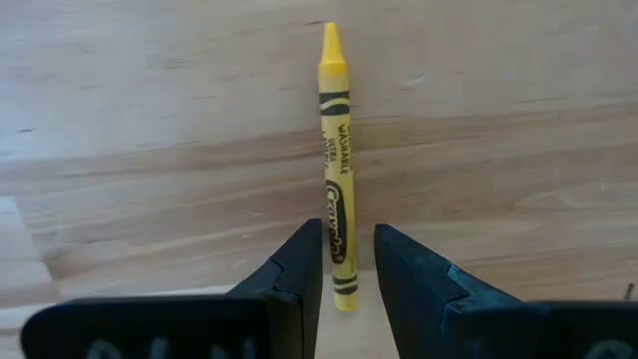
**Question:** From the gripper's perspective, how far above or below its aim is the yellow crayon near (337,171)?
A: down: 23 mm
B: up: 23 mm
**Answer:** B

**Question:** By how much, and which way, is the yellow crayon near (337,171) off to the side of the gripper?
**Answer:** left: 6 mm

